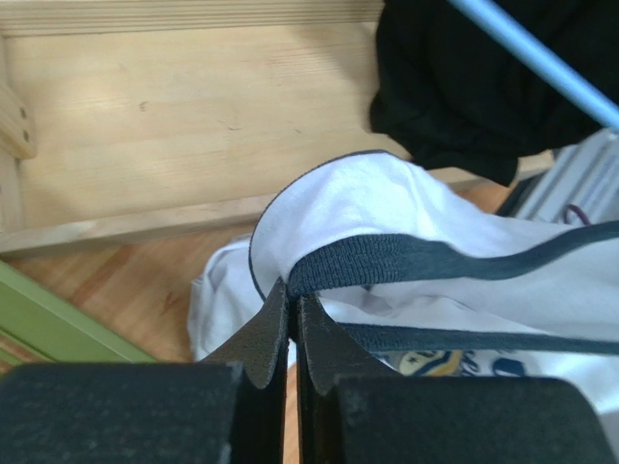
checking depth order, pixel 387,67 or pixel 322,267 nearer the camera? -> Pixel 322,267.
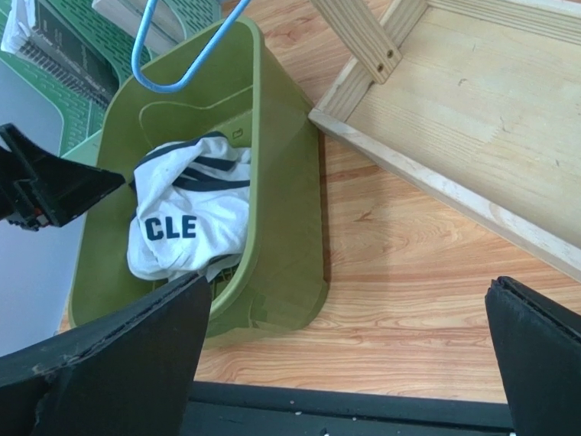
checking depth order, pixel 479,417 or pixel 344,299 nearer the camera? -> Pixel 479,417.
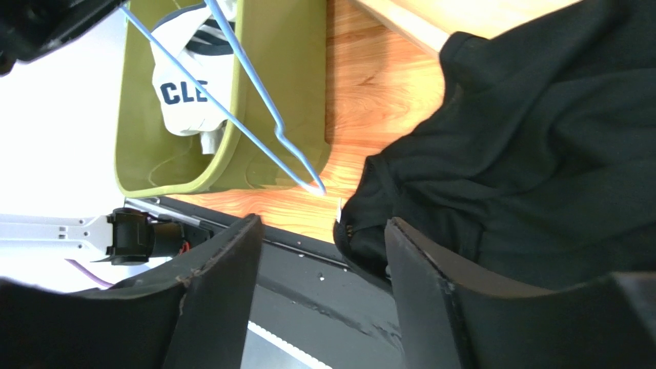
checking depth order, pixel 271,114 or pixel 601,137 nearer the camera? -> Pixel 601,137.
